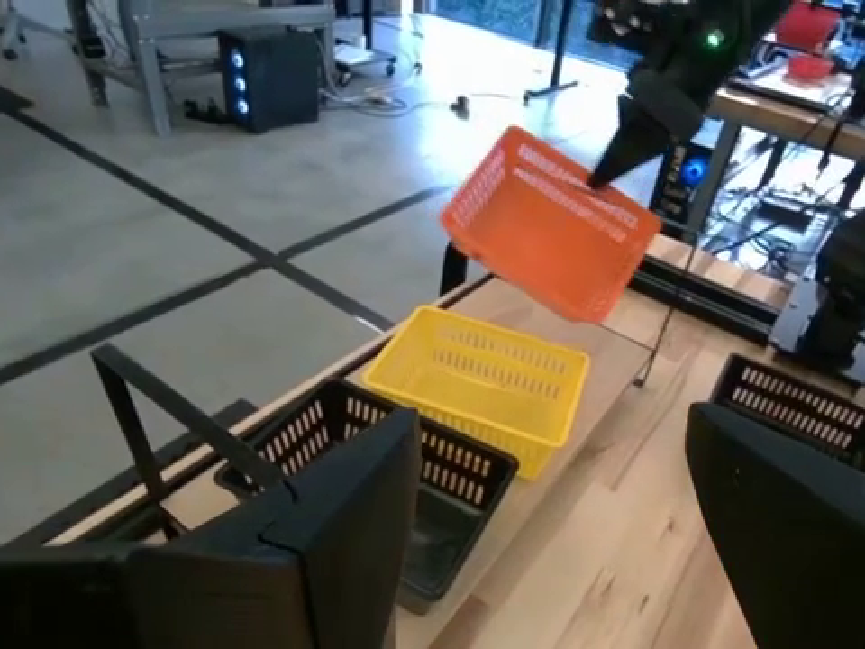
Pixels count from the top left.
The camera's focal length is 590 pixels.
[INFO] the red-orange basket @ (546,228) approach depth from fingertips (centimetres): 39.9
